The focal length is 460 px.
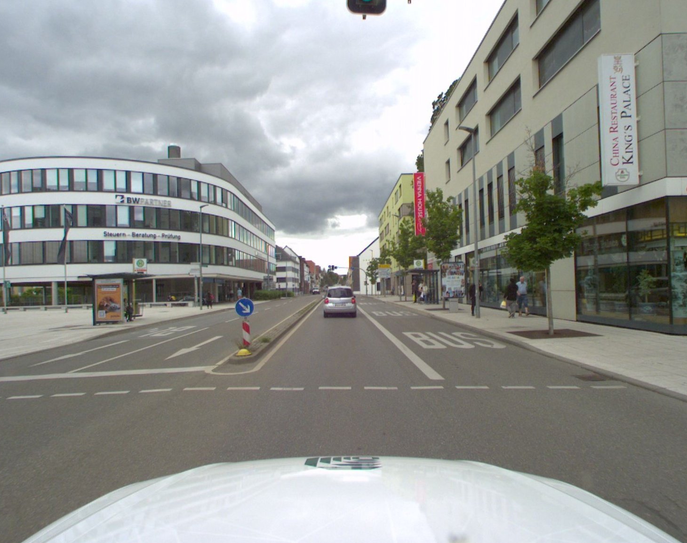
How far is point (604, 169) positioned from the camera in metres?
13.0

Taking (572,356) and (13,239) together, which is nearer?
(572,356)

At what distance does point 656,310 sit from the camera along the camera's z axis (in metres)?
14.2

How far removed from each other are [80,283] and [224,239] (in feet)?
54.9

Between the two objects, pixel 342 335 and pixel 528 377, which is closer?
pixel 528 377

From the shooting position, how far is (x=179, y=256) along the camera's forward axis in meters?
51.2

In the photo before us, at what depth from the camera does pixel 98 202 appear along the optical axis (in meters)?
46.7

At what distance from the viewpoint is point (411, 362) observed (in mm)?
9032

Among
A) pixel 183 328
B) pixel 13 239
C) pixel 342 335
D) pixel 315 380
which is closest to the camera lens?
pixel 315 380

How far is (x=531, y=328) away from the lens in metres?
14.6

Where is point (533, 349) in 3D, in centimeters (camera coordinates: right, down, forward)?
(447, 181, 1078)

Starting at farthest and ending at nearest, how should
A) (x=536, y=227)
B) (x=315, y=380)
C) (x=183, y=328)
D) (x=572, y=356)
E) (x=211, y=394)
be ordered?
(x=183, y=328)
(x=536, y=227)
(x=572, y=356)
(x=315, y=380)
(x=211, y=394)

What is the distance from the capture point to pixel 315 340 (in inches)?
502

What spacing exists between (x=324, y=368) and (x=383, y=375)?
4.03 ft

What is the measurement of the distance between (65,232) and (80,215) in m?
2.27

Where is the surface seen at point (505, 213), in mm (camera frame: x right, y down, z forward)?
(8177, -2881, 23336)

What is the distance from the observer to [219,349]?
38.3 ft

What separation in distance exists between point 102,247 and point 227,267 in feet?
49.1

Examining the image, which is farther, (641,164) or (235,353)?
(641,164)

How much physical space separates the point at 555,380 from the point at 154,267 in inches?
1889

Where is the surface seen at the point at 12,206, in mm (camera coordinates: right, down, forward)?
(-33887, -6562, 46280)

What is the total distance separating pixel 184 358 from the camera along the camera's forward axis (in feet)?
33.8

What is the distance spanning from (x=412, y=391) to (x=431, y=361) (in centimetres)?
270
